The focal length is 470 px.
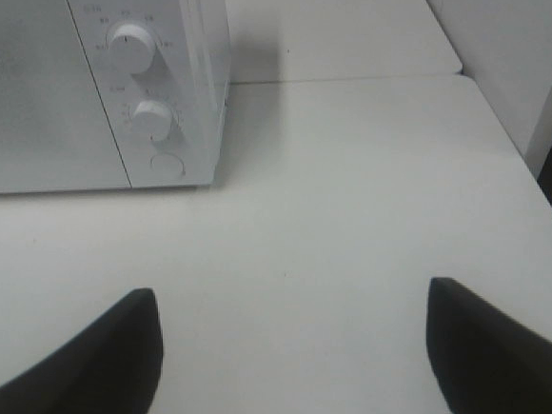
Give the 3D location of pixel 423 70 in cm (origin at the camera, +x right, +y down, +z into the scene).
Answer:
(21.9, -20.1, 69.8)

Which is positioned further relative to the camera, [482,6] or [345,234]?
[482,6]

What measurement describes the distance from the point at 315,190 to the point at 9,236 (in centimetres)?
32.7

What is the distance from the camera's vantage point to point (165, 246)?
488mm

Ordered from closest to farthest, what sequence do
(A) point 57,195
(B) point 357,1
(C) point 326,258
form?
1. (C) point 326,258
2. (A) point 57,195
3. (B) point 357,1

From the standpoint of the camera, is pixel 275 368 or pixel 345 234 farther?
pixel 345 234

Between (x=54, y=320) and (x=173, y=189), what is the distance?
183 millimetres

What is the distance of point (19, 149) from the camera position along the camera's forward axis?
48.8 centimetres

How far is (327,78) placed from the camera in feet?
2.27

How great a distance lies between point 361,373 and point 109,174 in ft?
1.07

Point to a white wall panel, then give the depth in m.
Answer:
[512,47], 0.572 m

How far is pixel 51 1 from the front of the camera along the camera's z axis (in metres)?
0.38

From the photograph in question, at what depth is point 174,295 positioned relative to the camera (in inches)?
17.50

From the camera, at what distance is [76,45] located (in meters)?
0.41

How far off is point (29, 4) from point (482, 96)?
55.3 centimetres

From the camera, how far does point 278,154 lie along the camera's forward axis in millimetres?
576

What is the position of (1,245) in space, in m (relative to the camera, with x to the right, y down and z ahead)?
(-0.282, 0.039, 0.501)

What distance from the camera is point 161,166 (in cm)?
51.4
